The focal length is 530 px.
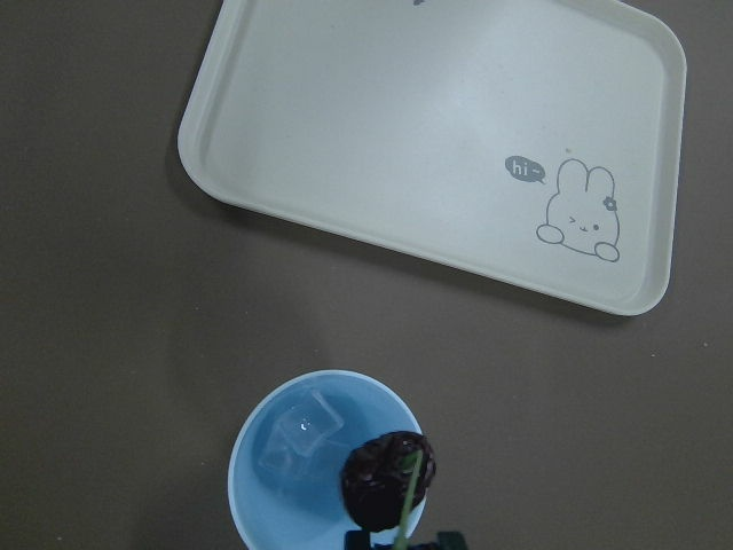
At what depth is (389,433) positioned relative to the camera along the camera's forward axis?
0.621 feet

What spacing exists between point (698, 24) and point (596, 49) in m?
0.10

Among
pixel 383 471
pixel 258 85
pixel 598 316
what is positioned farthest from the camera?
pixel 598 316

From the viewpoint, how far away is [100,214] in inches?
10.81

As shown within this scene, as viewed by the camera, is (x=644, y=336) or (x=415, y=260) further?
(x=644, y=336)

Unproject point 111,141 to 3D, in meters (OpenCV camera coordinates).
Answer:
(-0.136, -0.073, 0.283)

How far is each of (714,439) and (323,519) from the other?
9.99 inches

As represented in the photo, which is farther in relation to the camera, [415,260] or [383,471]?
[415,260]

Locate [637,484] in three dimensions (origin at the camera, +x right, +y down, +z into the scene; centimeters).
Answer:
(16.1, 12.3, 31.7)

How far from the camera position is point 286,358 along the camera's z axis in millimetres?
283

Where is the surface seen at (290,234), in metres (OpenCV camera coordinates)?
(-0.043, -0.024, 0.296)

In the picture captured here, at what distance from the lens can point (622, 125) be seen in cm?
36.4

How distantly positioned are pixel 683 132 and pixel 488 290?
0.20m

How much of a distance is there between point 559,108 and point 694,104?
0.374ft

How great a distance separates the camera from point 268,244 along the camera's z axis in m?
0.29

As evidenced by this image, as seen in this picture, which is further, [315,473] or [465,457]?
[465,457]

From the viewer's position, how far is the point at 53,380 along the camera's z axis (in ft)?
0.84

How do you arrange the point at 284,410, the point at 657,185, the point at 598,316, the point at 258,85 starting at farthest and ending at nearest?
the point at 657,185
the point at 598,316
the point at 258,85
the point at 284,410

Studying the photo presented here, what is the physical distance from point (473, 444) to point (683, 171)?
243 mm

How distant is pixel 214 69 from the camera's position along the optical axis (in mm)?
299

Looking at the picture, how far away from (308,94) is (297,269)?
0.347ft

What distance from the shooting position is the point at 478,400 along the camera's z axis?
30.4 cm

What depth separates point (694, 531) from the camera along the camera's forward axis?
0.32 metres
